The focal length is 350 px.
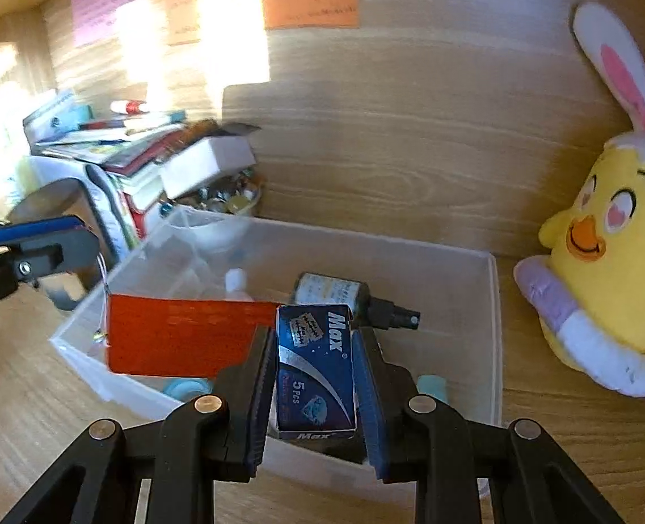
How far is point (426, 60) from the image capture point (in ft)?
0.80

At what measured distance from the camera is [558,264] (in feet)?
0.68

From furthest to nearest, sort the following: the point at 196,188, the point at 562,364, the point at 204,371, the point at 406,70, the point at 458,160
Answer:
the point at 196,188 → the point at 458,160 → the point at 406,70 → the point at 562,364 → the point at 204,371

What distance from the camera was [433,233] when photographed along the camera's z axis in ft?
1.13

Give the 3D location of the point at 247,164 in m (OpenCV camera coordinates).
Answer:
(-0.076, -0.099, 0.344)

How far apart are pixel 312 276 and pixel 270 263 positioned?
1.90 inches

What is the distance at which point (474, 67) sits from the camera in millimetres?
232

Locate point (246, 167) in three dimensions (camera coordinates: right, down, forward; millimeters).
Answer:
(-79, -98, 350)

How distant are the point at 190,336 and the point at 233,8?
0.29m

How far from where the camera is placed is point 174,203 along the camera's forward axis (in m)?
0.33

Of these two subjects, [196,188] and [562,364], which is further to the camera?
[196,188]

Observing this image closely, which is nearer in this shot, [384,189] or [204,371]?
[204,371]

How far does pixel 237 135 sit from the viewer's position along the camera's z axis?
33.2 cm

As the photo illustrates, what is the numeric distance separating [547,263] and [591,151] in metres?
0.12

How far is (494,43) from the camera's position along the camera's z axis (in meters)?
0.21

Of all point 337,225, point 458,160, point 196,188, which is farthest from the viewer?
point 337,225

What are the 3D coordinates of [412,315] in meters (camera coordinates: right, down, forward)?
(0.064, 0.038, 0.242)

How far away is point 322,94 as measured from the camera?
29.5 centimetres

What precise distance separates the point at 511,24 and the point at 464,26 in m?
0.04

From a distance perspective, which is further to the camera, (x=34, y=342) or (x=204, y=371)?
(x=34, y=342)

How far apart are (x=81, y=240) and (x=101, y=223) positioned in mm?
218

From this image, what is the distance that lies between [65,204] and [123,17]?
0.789 ft

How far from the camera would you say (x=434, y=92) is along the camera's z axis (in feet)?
0.85
